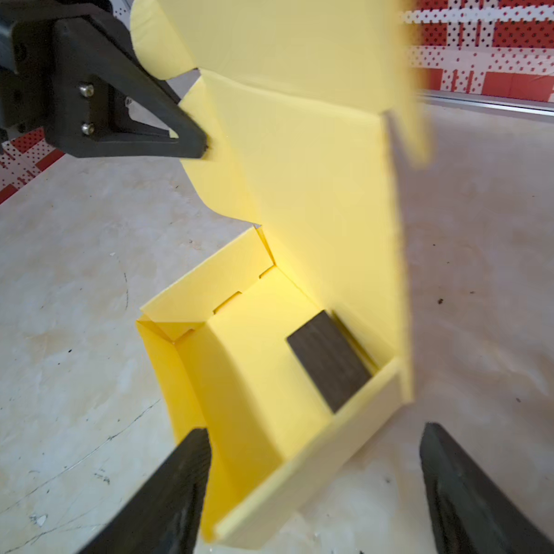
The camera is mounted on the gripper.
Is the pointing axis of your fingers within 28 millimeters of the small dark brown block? no
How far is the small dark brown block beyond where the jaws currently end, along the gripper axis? 75 millimeters
